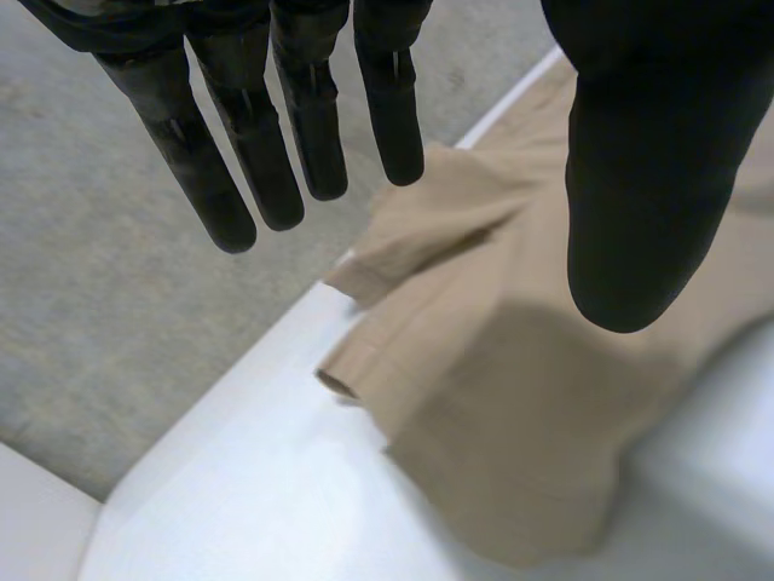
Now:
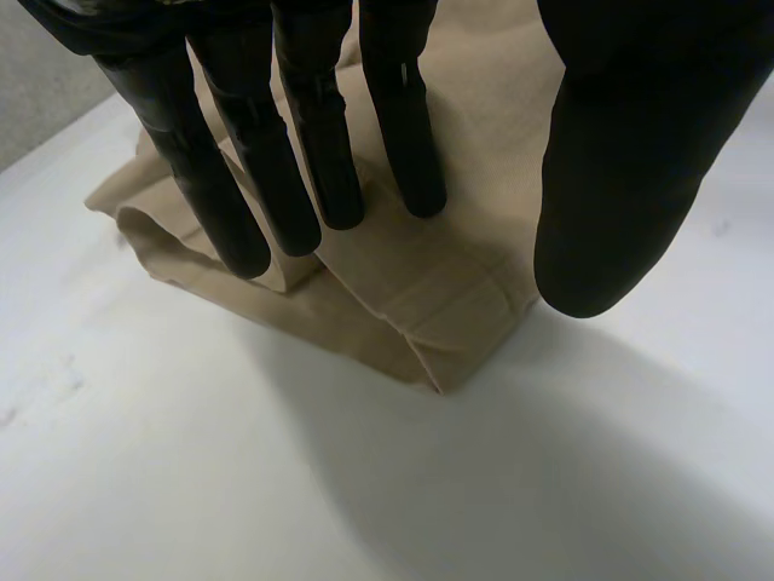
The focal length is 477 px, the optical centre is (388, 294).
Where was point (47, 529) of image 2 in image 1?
out of view
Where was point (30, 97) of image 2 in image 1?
[270, 280]
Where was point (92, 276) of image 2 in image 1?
[421, 552]
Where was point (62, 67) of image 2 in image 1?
[295, 248]
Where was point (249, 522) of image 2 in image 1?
out of view
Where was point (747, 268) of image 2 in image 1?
out of view
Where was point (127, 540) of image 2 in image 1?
out of view
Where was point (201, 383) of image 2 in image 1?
out of view
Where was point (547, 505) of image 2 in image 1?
out of view
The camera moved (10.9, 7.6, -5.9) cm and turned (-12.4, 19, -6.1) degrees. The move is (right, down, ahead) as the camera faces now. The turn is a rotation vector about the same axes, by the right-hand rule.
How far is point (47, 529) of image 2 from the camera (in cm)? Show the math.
Match in image 1: out of view, so can't triangulate
Depth by eye ≈ 16.6 cm
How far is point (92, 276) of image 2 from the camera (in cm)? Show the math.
Match in image 1: (421, 552)
Lens distortion: small
Without the rotation = (421, 552) rotated by (12.4, -19, 6.1) degrees = (242, 431)
Disparity in y = 431 - 276 = 155 px
Pixels from centre = 431 - 294 = 137 px
Depth = (focal length * move down - pixels from centre * move ahead) / disparity = (477 * 7.6 - 137 * (-5.9)) / 155 = (3625.2 - (-808.3)) / 155 = 4433.5 / 155 = 28.6 cm
